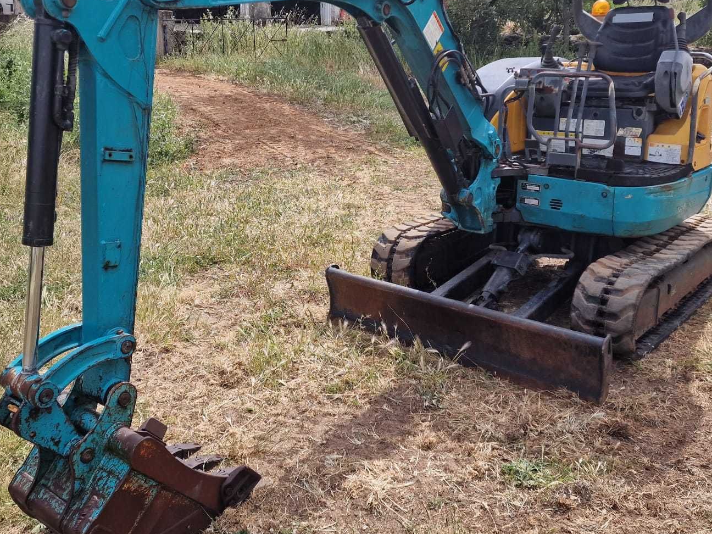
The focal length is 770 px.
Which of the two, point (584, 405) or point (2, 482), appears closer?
point (2, 482)

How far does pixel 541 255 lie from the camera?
5.27 metres

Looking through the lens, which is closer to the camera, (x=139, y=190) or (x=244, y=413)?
(x=139, y=190)

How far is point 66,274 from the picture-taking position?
5.69m

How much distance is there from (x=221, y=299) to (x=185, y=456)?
214 cm

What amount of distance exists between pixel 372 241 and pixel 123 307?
12.5 ft

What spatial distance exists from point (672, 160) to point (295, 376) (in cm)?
275

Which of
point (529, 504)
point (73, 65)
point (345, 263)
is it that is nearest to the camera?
point (73, 65)

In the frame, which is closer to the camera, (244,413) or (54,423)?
(54,423)

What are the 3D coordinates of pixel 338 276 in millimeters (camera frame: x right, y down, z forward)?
(-116, 55, 4953)

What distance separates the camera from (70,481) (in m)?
2.78

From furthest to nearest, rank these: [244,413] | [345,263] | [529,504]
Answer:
[345,263] → [244,413] → [529,504]

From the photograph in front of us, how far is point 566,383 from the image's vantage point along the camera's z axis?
4192mm

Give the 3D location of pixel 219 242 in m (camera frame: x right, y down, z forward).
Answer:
(-1.15, -0.21, 6.44)

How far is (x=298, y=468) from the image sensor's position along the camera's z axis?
3.59 meters

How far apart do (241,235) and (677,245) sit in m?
3.43

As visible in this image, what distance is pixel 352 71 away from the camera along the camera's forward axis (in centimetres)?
1449

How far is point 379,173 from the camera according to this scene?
30.3ft

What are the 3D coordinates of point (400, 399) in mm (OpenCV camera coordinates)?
(238, 710, 4219)

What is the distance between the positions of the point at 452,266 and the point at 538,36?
1157cm

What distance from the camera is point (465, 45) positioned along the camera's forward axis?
1583 centimetres

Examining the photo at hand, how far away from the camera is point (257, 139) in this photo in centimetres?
1035

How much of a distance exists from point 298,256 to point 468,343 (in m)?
2.11
